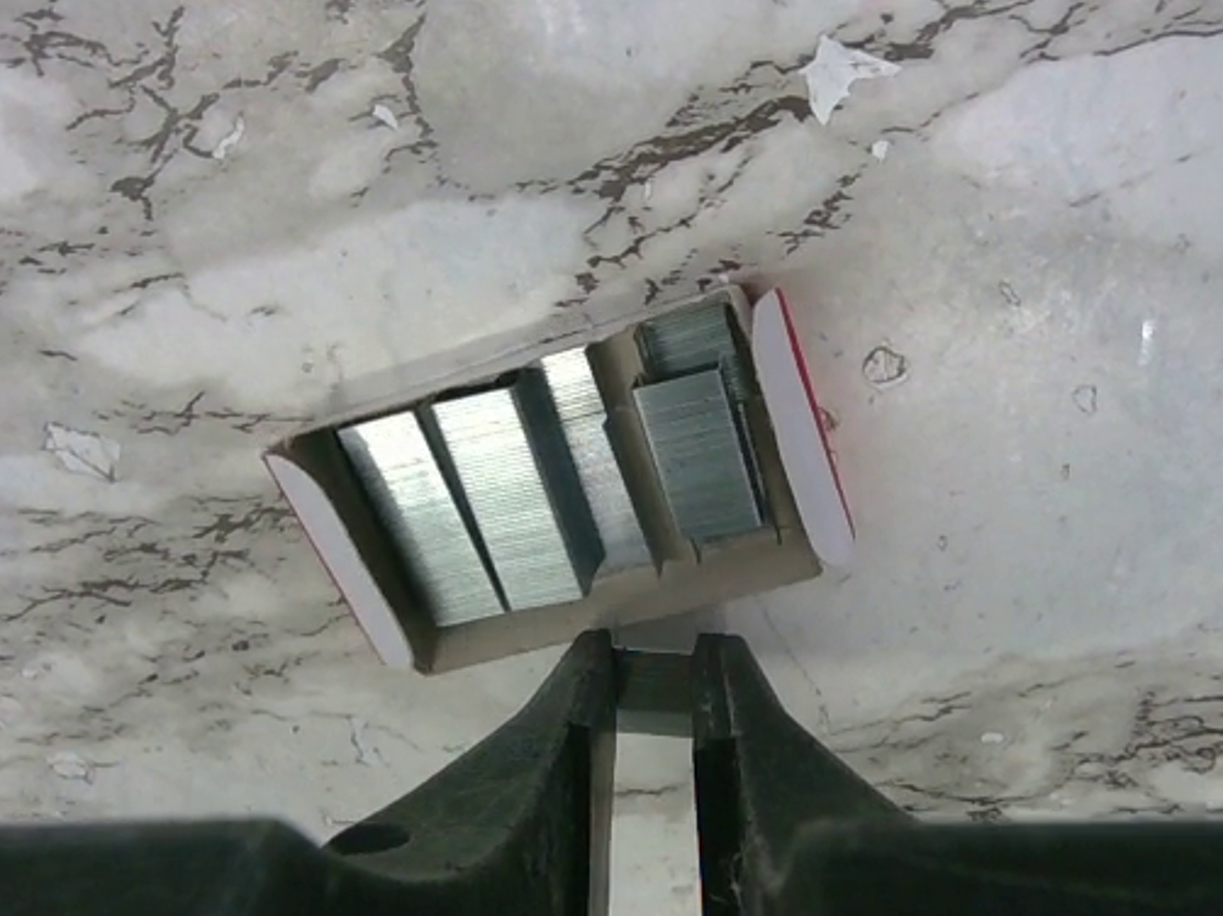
[INFO] breadth of the small box: 45 mm
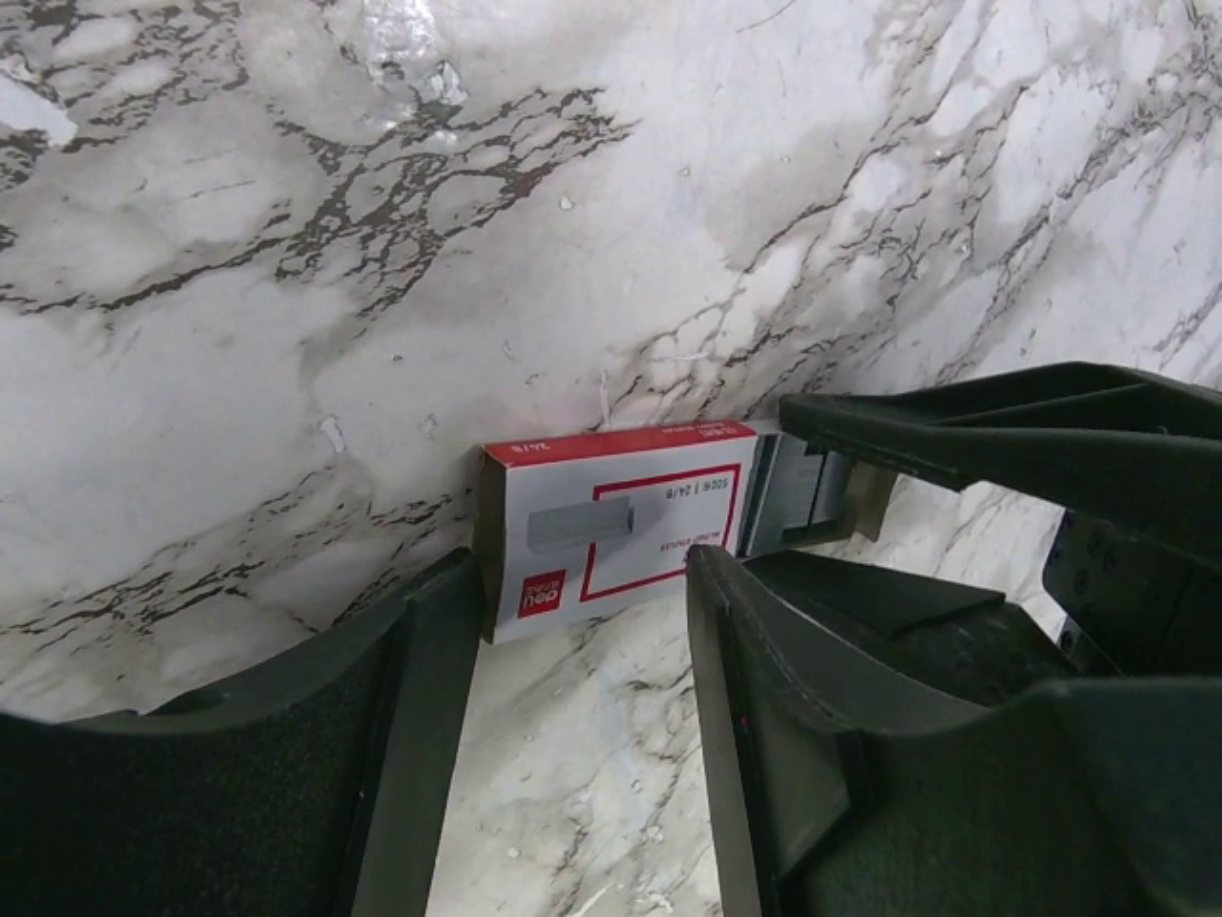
[INFO] breadth of the red-and-white box: 40 mm
